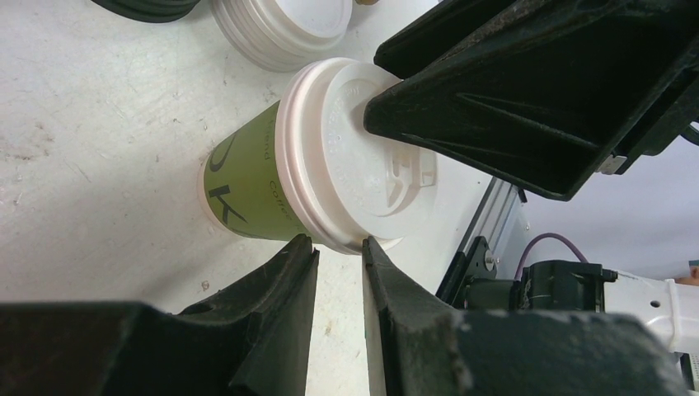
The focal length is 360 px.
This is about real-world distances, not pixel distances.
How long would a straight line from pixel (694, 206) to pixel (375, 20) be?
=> roughly 544 mm
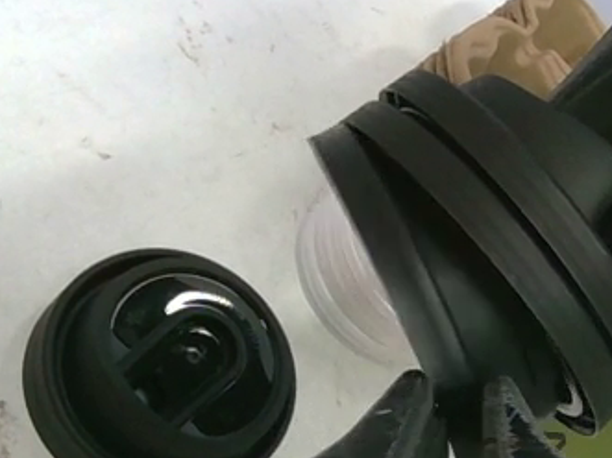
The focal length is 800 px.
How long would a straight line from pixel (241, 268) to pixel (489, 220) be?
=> roughly 218 mm
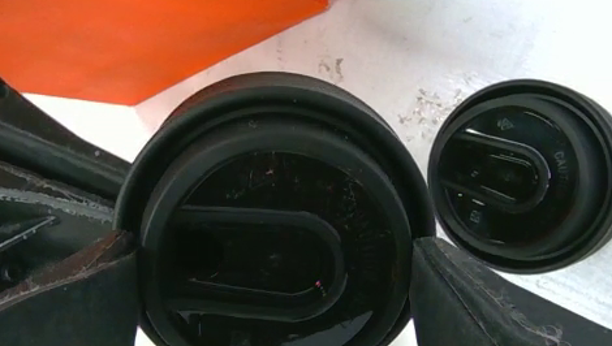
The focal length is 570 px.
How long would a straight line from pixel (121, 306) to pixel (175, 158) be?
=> roughly 39 mm
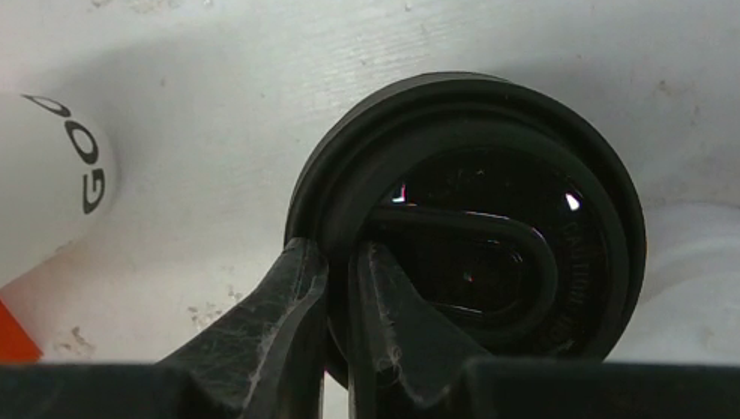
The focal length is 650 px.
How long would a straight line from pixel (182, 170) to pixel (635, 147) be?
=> roughly 181 mm
